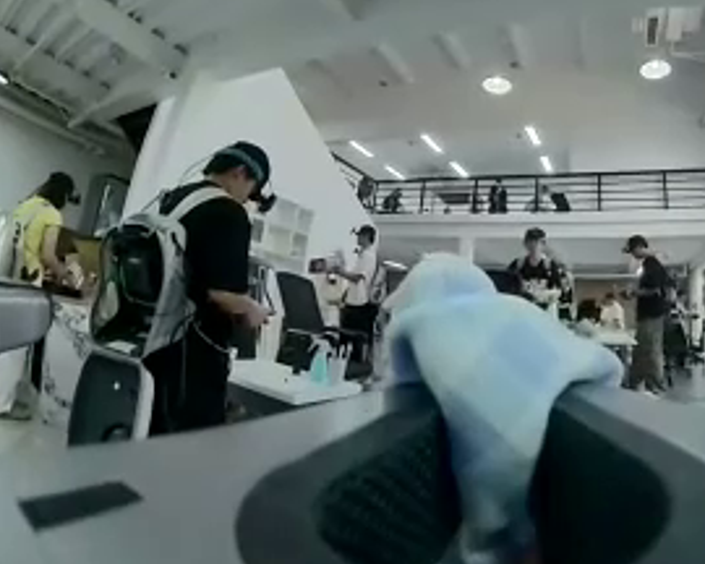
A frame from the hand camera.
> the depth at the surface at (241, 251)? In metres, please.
1.35 metres
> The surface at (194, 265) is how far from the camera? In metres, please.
1.29 metres
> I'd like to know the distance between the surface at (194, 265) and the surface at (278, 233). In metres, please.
3.67 metres
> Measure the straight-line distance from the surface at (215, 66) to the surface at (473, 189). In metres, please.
4.99 metres
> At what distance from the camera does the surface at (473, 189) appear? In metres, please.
6.69 metres
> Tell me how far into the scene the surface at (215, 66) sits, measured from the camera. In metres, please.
2.95 metres
